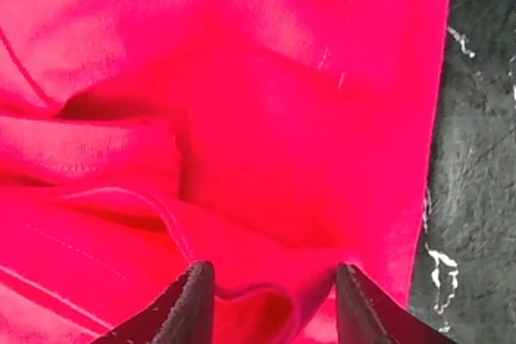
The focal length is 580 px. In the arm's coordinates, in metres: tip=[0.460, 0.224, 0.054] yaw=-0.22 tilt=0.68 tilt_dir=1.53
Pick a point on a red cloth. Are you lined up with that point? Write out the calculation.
Red cloth: at (102, 65)
Going straight down, the gripper lands at: (277, 267)
Gap right in the image ~ -0.051 m
Gap up in the image ~ 0.055 m
Image right, in the arm's axes = (cos(yaw), sin(yaw)) = (cos(-0.22), sin(-0.22)) = (0.976, -0.218)
Image up, in the arm's axes = (-sin(yaw), cos(yaw)) = (0.218, 0.976)
Move = gap right * image right + gap up * image up = -0.051 * (0.976, -0.218) + 0.055 * (0.218, 0.976) = (-0.038, 0.065) m
Goal = tip + move = (0.460, 0.224) + (-0.038, 0.065) = (0.422, 0.289) m
Distance to move = sqrt((-0.038)**2 + 0.065**2) = 0.075 m
Lined up (within 0.02 m)? 0.075 >= 0.02, so no
